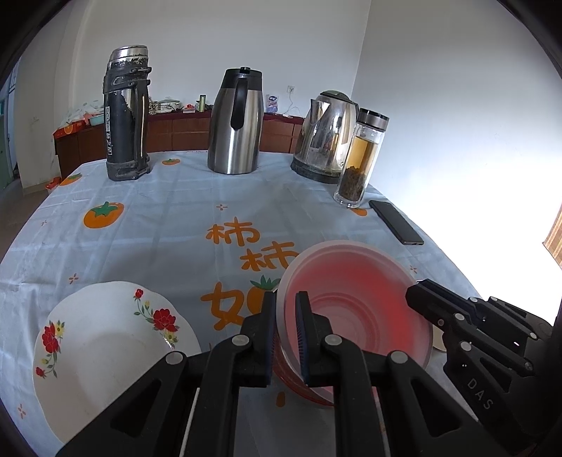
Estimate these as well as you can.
In three-dimensional space, how far apart are pixel column 308, row 231 and pixel column 288, row 237? Tell me briefly. Close to 1.6 inches.
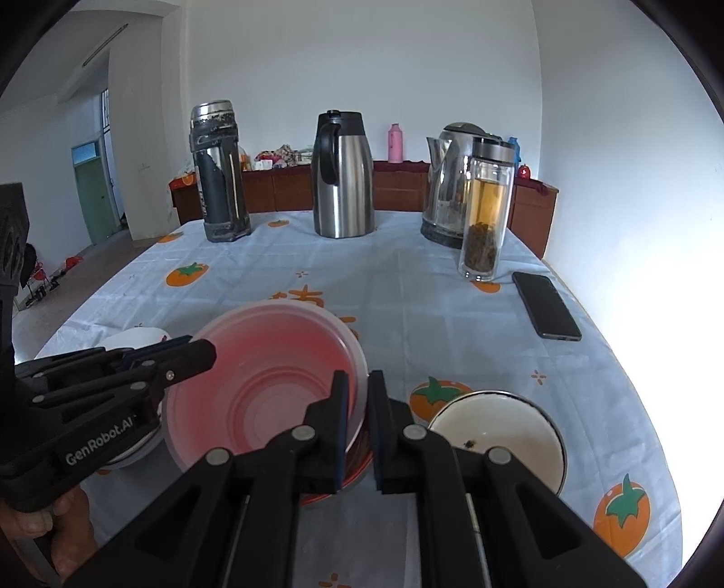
In three-dimensional space, how far apart are pixel column 279, row 333 and pixel column 350, row 533? Tell me briefly. Close to 5.6 inches.
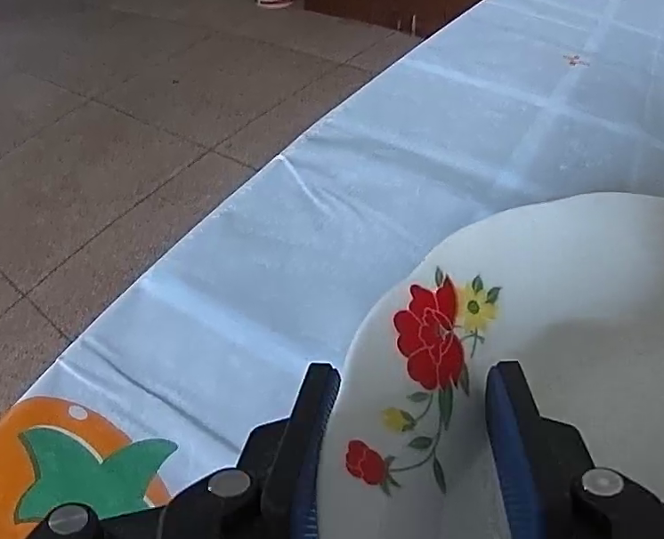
In three-dimensional space, how far apart are pixel column 120, row 28 and pixel column 430, row 410? Tell me briefly. Close to 116.7 inches.
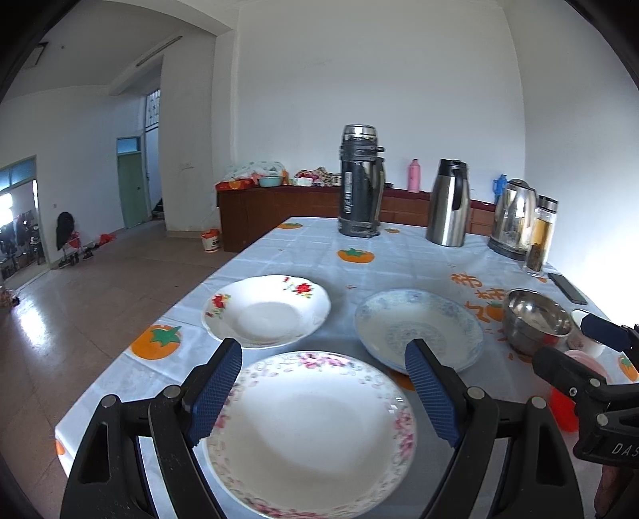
In three-dimensional space, how far apart are pixel column 380, row 365 and pixel column 489, row 274? Tell me briefly. Close to 16.1 inches.
